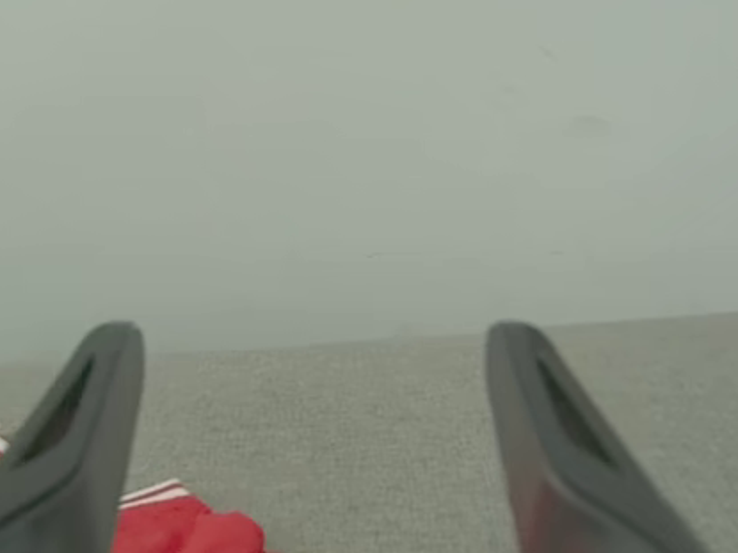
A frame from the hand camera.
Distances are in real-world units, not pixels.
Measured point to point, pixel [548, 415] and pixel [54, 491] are 5.0 centimeters apart.
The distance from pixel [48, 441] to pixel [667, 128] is 61.6 centimeters.
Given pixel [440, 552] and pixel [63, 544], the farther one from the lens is pixel [440, 552].
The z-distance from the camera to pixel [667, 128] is 64.0 centimeters.
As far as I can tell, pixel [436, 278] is 68.5 centimeters from the camera.
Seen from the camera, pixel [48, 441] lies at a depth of 8.8 centimeters.
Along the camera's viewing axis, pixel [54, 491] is 8.1 centimeters out.
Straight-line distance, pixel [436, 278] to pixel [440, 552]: 38.4 centimeters.
